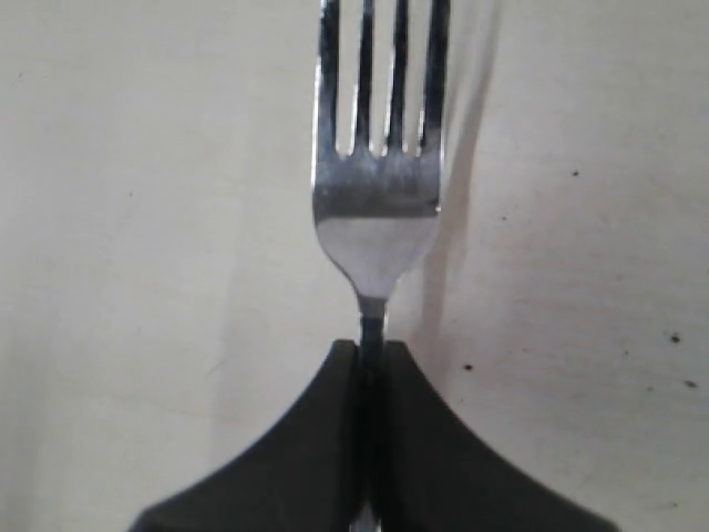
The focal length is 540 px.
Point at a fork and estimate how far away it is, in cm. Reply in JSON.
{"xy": [374, 200], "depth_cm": 11.2}
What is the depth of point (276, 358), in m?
0.15
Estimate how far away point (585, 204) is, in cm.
12.7
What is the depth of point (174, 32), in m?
0.16
